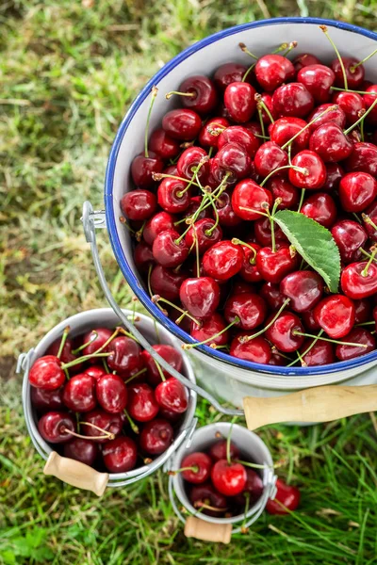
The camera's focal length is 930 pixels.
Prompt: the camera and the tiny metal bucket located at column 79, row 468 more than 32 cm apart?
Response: Yes.

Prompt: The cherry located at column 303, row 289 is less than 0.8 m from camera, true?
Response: Yes.

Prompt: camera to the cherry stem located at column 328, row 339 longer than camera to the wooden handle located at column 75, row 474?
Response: No.

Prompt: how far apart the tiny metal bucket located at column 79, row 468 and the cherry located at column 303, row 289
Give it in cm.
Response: My estimate is 18.6 cm.

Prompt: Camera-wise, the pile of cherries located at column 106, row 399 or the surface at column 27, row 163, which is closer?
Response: The pile of cherries located at column 106, row 399 is closer.

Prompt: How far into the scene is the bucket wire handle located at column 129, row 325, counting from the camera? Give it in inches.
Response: Looks like 20.5 in.

